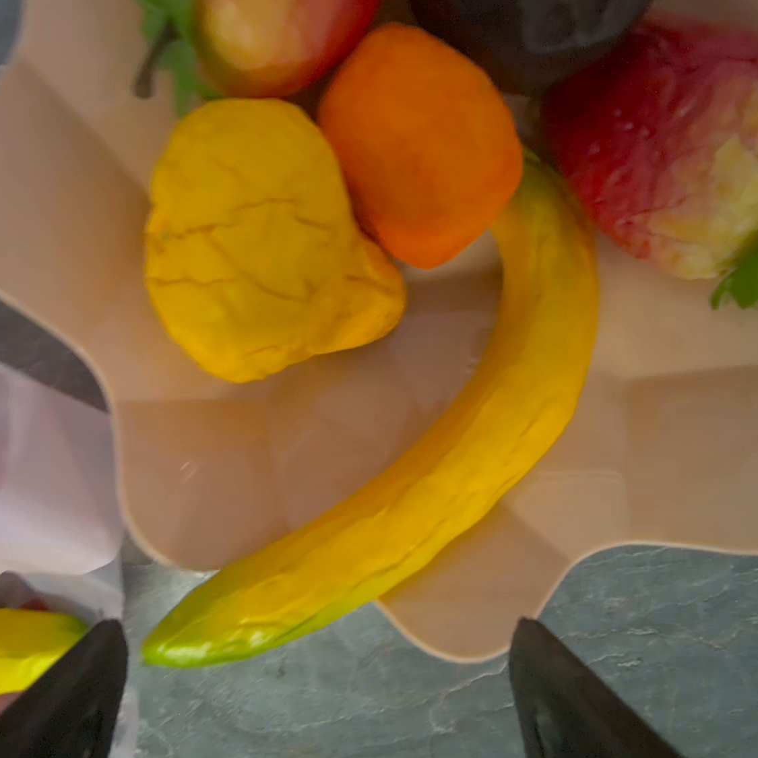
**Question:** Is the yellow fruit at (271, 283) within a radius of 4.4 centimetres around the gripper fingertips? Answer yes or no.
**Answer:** No.

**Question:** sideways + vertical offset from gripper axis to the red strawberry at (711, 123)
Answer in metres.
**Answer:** Right by 0.095 metres and up by 0.092 metres.

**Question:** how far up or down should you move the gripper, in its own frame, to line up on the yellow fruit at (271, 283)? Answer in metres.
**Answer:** Up by 0.060 metres.

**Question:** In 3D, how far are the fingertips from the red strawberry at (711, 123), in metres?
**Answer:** 0.144 metres.

